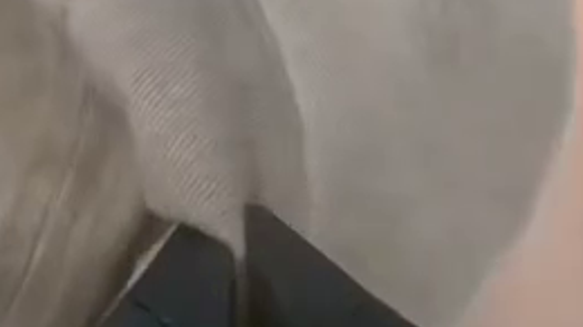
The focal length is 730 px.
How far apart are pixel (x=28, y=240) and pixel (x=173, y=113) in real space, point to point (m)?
About 0.033 m
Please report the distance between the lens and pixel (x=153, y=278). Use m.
About 0.079 m
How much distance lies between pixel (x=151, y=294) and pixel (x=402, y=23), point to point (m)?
About 0.081 m
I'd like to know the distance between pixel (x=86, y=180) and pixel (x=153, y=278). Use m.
About 0.032 m
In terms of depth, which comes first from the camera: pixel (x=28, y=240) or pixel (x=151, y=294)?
Pixel (x=151, y=294)
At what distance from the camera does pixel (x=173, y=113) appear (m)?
About 0.098 m
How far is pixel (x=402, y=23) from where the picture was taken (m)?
About 0.137 m
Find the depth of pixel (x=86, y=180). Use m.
About 0.106 m
